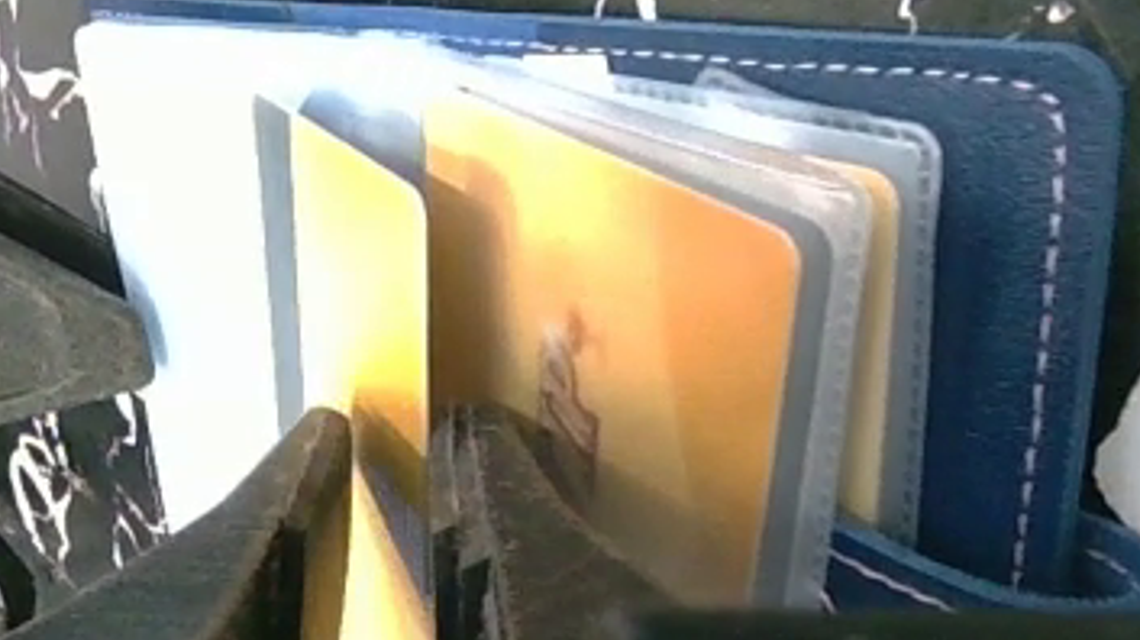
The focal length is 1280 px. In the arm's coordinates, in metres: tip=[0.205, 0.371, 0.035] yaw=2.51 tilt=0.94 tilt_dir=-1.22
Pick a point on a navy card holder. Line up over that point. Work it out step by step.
Navy card holder: pixel (1022, 111)
Spot straight below the gripper: (391, 426)
Gap right in the image: about 0.058 m
Gap up in the image: about 0.048 m
Image right, in the arm's axes = (cos(yaw), sin(yaw)) = (cos(2.51), sin(2.51)) = (-0.807, 0.590)
Image up, in the arm's axes = (-sin(yaw), cos(yaw)) = (-0.590, -0.807)
Move = gap right * image right + gap up * image up = 0.058 * (-0.807, 0.590) + 0.048 * (-0.590, -0.807) = (-0.075, -0.005) m
New position = tip + move = (0.205, 0.371) + (-0.075, -0.005) = (0.130, 0.366) m
Distance to move = sqrt((-0.075)^2 + (-0.005)^2) = 0.075 m
Lined up before moving (within 0.02 m)? 0.075 >= 0.02, so no
